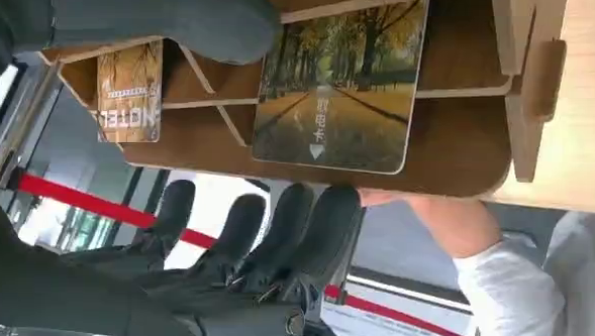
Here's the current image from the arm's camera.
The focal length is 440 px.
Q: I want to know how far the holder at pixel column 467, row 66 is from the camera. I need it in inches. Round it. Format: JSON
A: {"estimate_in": 4}
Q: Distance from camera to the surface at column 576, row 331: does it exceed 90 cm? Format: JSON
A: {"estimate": false}
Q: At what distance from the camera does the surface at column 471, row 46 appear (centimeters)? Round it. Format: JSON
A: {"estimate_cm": 11}
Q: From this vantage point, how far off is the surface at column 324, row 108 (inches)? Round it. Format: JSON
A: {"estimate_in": 5}
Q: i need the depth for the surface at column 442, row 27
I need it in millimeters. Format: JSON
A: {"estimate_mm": 112}
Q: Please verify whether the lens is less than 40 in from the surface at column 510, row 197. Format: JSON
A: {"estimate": true}
